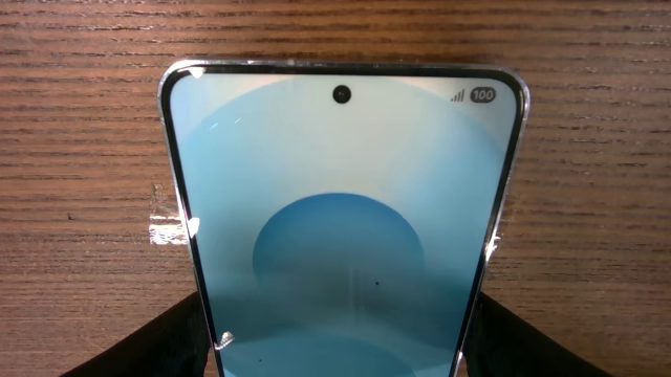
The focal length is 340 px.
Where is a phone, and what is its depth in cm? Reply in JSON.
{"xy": [341, 160], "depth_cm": 6.8}
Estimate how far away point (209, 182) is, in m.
0.071
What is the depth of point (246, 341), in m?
0.089
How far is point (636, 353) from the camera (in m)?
0.104
